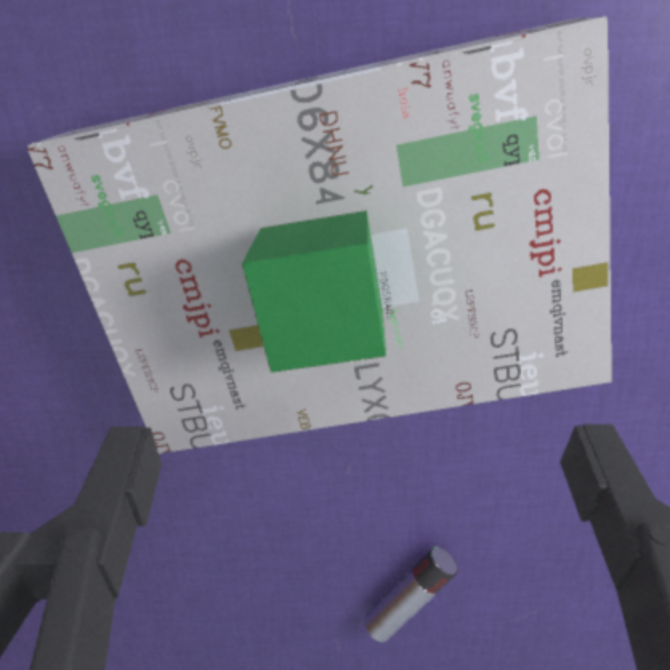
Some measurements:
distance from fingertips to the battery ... 211 millimetres
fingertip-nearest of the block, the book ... The block
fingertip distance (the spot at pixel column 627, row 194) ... 167 millimetres
